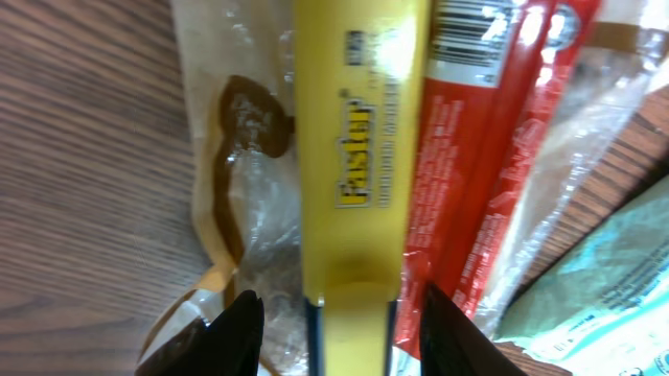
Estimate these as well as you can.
### Compute the norm of the vector from pixel (186, 188) to pixel (188, 273). In cm, please.
About 3.6 centimeters

### Is pixel (62, 215) at less than 5 centimeters from the camera? (Y/N)
N

### Tell me how far into the scene pixel (186, 188) sits, measured from the camera. In cm, please.
About 11.5 centimeters

### Quick sanity check: pixel (514, 104) more than 3.2 centimeters out from the camera? (Y/N)
Y

